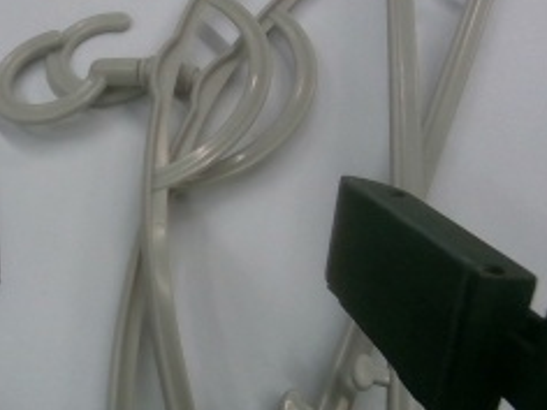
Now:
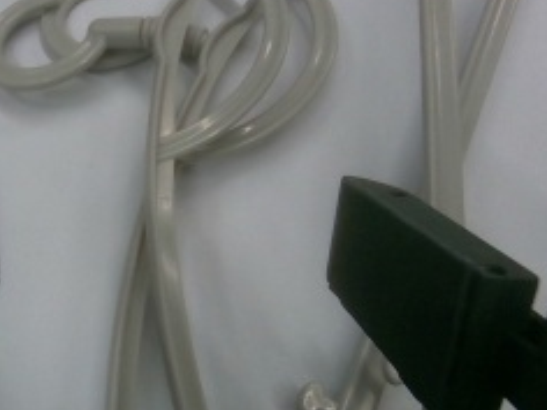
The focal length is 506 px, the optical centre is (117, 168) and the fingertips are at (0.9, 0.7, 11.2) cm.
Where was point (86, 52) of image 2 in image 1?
[89, 89]
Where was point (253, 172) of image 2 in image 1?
[241, 199]
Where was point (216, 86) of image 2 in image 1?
[208, 119]
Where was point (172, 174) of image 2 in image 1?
[166, 202]
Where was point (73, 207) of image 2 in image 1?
[75, 232]
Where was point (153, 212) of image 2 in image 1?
[149, 236]
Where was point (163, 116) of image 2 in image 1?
[158, 149]
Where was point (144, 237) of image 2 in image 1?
[141, 259]
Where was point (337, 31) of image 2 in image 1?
[316, 67]
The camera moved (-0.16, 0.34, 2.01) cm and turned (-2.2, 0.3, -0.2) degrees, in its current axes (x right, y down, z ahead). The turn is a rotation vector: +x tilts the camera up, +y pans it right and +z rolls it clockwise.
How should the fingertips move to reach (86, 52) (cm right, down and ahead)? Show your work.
Same point in image 1: (89, 89)
Lens distortion: small
With the camera's turn undone = (89, 89) rotated by (2.2, -0.3, 0.2) degrees = (86, 69)
Shift in y = 69 − 52 = 17 px
Pixels from centre = 69 − 168 = -99 px
Depth = (focal length × move down − pixels from centre × move ahead) / shift = (506 × 0.34 − (-99) × 2.01) / 17 = (172.04 − (-198.99)) / 17 = 371.03 / 17 = 21.8 cm
Right of the camera = (x − centre x) × depth / focal length = (86 − 117) × 21.8 / 506 = -1.3 cm
Down from the camera = (y − centre y) × depth / focal length = (52 − 168) × 21.8 / 506 = -5.0 cm
From the fingertips = (right, down, depth) − fingertips = (-1.3, -5.0, 21.8) − (0.9, 0.7, 11.2) = (-2.2, -5.7, 10.6) cm
Between the fingers? no
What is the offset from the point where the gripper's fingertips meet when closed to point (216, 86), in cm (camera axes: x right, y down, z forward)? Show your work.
Same point in image 1: (208, 119)
Lens distortion: small
With the camera's turn undone = (208, 119) rotated by (2.2, -0.3, 0.2) degrees = (206, 100)
Shift in y = 100 − 86 = 14 px
Pixels from centre = 100 − 168 = -68 px
Depth = (focal length × move down − pixels from centre × move ahead) / shift = (506 × 0.34 − (-68) × 2.01) / 14 = (172.04 − (-136.68)) / 14 = 308.72 / 14 = 22.1 cm
Right of the camera = (x − centre x) × depth / focal length = (216 − 117) × 22.1 / 506 = 4.3 cm
Down from the camera = (y − centre y) × depth / focal length = (86 − 168) × 22.1 / 506 = -3.6 cm
From the fingertips = (right, down, depth) − fingertips = (4.3, -3.6, 22.1) − (0.9, 0.7, 11.2) = (3.4, -4.3, 10.9) cm
Between the fingers? no
